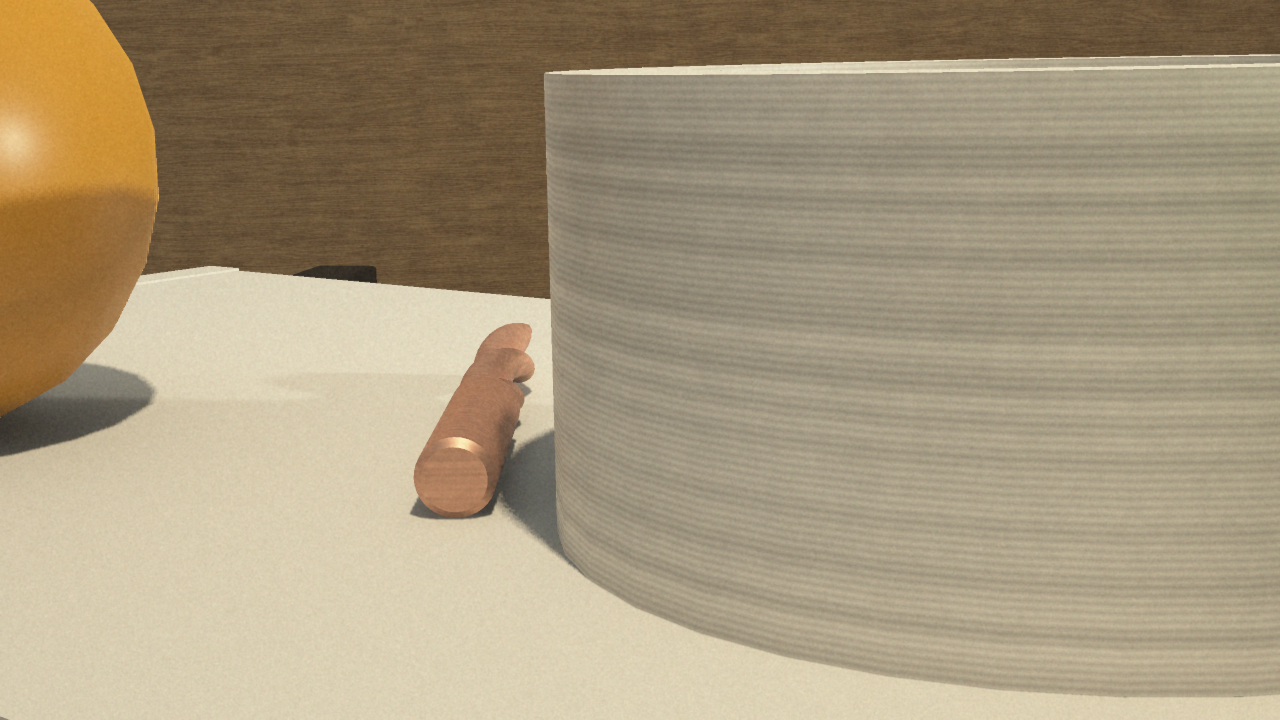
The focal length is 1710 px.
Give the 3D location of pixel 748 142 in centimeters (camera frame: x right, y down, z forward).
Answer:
(0.9, -1.8, 13.8)

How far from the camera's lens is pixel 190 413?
0.247 m

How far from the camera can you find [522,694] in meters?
0.136

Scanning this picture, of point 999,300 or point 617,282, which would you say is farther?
point 617,282

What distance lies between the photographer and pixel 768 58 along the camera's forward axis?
12.240 ft

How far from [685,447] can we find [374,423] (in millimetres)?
98

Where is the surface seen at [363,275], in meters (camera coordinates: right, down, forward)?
(-0.449, -0.137, 2.785)

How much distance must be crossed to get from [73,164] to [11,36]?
0.017 metres

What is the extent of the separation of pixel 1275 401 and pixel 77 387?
0.638ft

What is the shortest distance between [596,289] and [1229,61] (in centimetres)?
9.1

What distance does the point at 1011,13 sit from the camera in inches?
148.54

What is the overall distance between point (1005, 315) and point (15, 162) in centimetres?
12.9

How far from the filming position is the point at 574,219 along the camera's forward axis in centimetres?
16.1

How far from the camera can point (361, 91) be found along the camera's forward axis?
11.965 ft

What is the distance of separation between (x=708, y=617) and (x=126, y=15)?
12.004 feet

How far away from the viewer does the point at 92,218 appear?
216 mm

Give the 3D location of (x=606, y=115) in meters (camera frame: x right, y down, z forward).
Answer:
(-0.003, -0.022, 0.152)

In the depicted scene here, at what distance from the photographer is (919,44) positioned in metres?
3.762

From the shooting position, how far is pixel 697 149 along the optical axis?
5.58 inches

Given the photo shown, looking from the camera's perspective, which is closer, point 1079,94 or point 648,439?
point 1079,94
